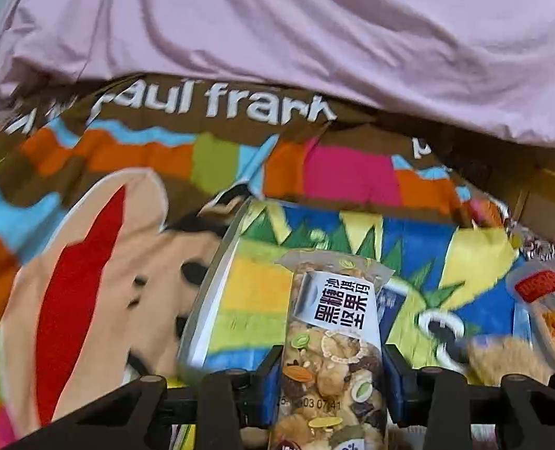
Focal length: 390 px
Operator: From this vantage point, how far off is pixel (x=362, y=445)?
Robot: 94 mm
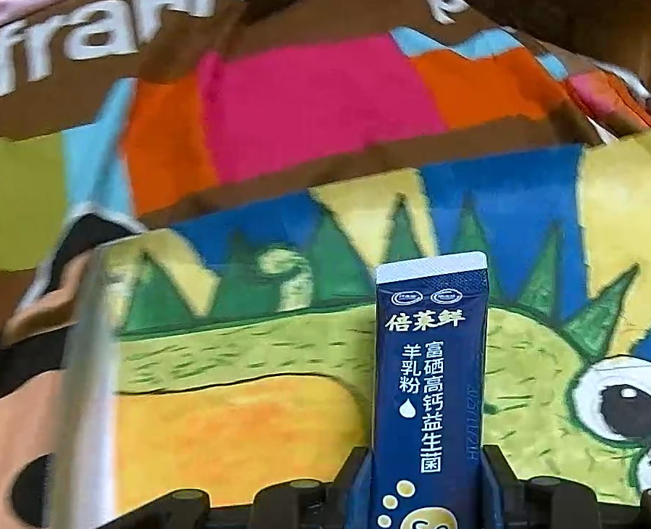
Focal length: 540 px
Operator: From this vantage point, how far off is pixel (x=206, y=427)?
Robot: 216 mm
